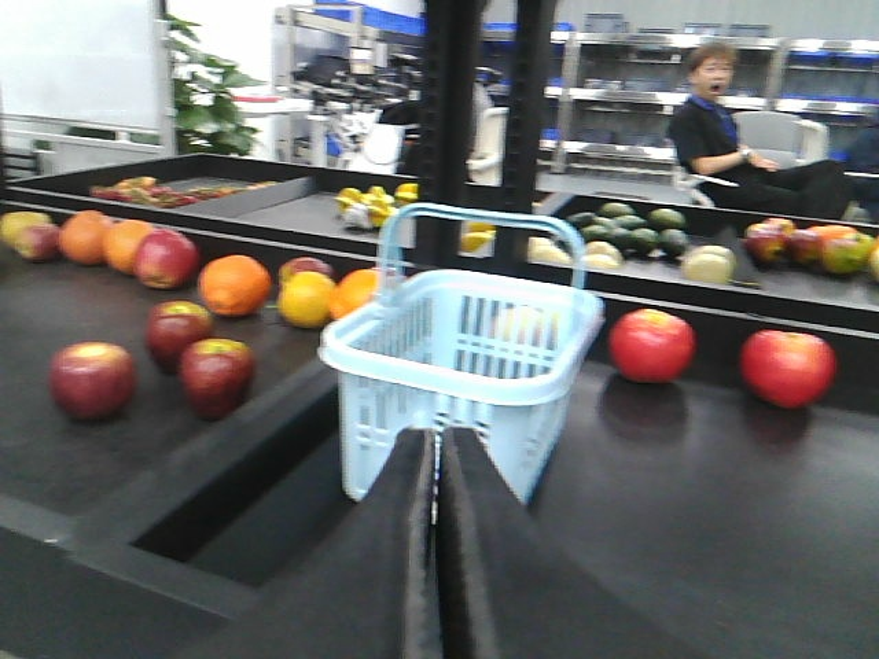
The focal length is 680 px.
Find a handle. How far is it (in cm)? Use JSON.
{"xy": [572, 234], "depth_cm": 55.2}
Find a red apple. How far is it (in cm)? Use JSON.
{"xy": [92, 371], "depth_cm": 67.2}
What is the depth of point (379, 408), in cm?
53.6
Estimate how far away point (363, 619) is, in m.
0.06
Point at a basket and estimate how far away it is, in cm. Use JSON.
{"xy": [481, 350], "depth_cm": 75.8}
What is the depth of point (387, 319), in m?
0.64
